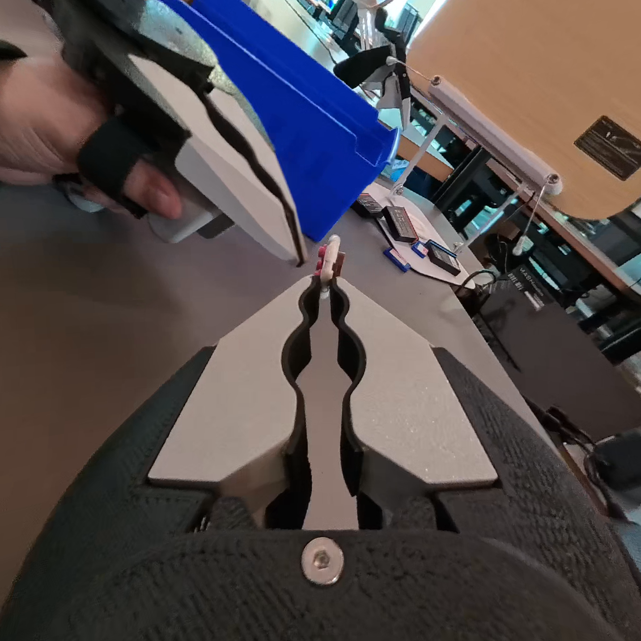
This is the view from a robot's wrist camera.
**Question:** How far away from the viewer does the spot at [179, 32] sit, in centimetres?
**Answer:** approx. 17.5 cm

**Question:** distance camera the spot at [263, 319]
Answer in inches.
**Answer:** approx. 4.2 in

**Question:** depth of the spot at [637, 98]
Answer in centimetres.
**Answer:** approx. 38.1 cm

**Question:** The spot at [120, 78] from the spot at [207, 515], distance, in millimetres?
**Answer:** approx. 148 mm

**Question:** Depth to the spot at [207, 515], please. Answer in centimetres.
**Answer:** approx. 6.2 cm

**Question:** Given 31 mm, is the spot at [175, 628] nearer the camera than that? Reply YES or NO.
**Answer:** NO

